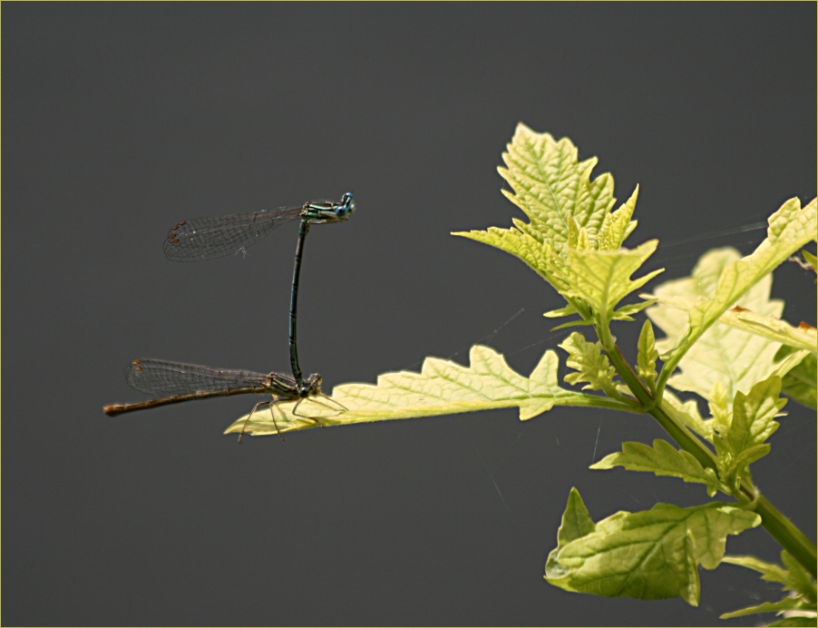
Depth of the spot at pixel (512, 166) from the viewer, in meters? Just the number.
0.16
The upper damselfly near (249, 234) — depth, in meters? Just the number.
0.23
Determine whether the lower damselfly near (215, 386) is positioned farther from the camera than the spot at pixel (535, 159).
Yes.
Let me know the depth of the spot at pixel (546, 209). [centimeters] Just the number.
15
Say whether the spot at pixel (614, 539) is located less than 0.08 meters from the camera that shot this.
No.
